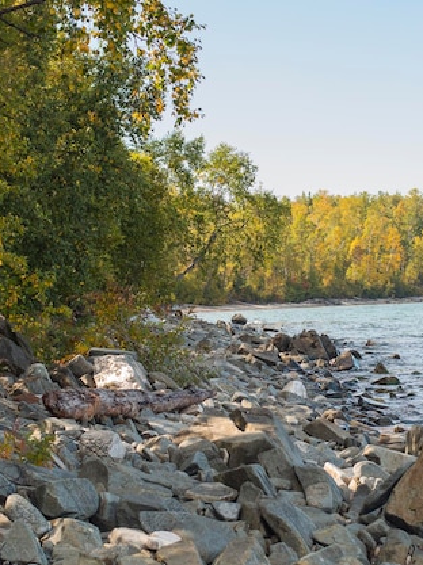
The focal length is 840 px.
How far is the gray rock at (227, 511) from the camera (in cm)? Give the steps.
Edges: (211, 506), (240, 508)
Actual size ≈ 27.8 cm
Apparent size = √((240 − 211)² + (508 − 506)²) = 29 px
Distance from the camera = focal length × actual size / apparent size = 840 × 27.8 / 29 = 805.2 cm
